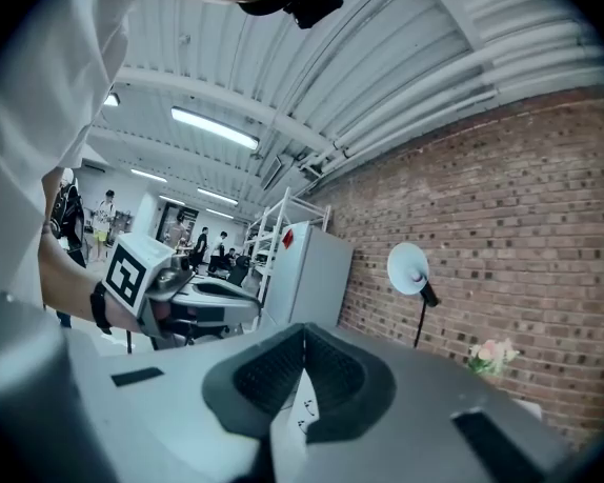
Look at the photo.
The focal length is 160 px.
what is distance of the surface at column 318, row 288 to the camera 4.1 ft
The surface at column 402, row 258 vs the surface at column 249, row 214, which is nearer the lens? the surface at column 402, row 258
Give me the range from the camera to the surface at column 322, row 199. 7.9 ft
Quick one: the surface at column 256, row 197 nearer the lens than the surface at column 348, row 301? no
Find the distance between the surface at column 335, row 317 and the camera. 4.4 ft
